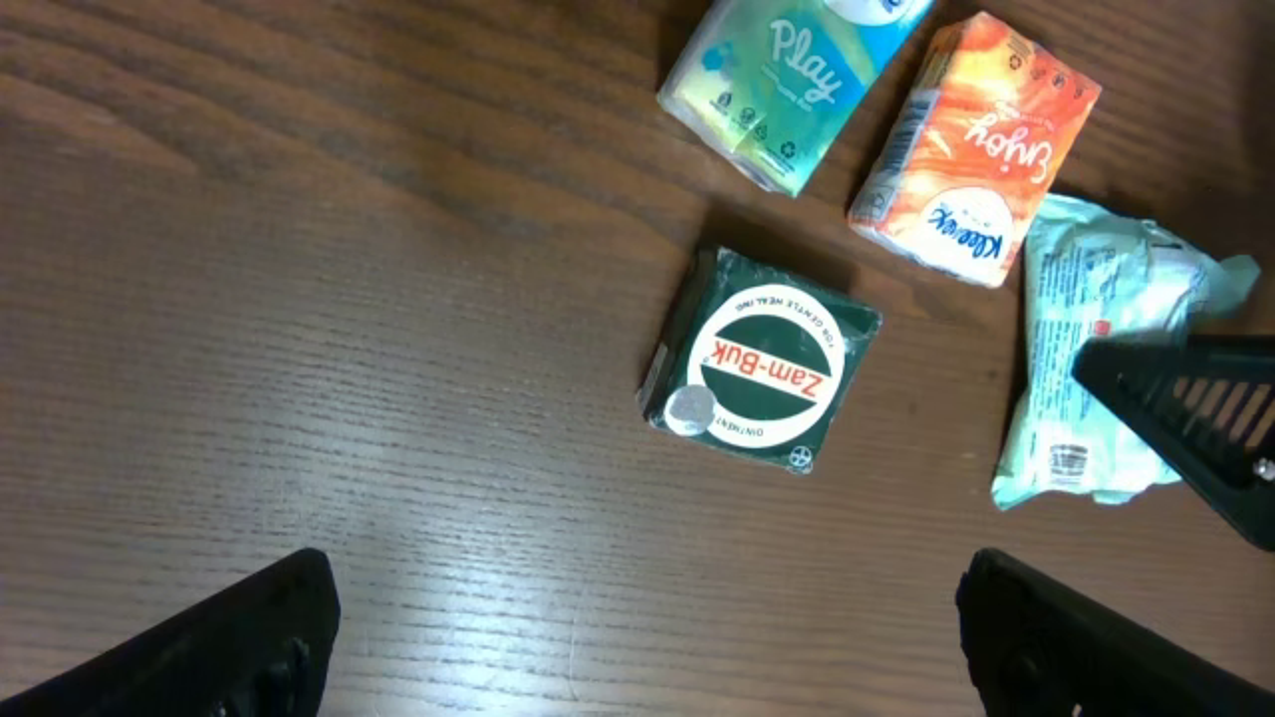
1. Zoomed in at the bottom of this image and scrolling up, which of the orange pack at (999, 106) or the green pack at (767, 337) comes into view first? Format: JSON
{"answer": "the green pack"}
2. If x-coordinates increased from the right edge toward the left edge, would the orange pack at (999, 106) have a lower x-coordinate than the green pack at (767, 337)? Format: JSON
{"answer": "yes"}
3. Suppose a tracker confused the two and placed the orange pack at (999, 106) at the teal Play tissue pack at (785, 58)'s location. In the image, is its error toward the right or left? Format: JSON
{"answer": "left"}
